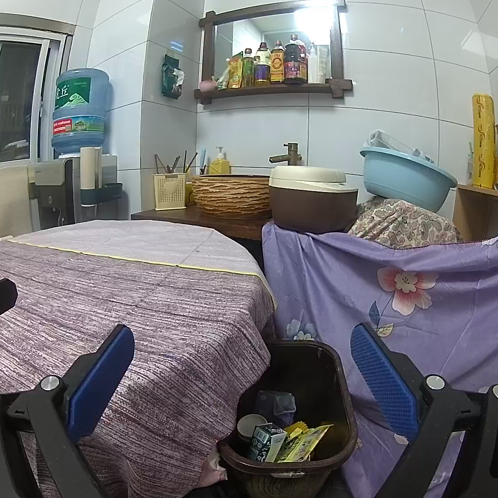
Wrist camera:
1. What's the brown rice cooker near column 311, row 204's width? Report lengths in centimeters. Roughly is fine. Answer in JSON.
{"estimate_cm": 18}
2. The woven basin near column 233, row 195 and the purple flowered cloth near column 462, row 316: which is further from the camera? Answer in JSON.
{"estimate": "woven basin"}
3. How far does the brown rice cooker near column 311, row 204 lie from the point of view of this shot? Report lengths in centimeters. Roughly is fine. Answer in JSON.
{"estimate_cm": 70}
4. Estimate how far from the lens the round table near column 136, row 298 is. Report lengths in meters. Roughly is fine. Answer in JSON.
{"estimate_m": 0.38}
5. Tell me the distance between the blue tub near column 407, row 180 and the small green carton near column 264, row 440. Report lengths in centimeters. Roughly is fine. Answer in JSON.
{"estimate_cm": 73}
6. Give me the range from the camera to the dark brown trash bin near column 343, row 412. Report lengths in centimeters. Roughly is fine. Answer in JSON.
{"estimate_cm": 36}
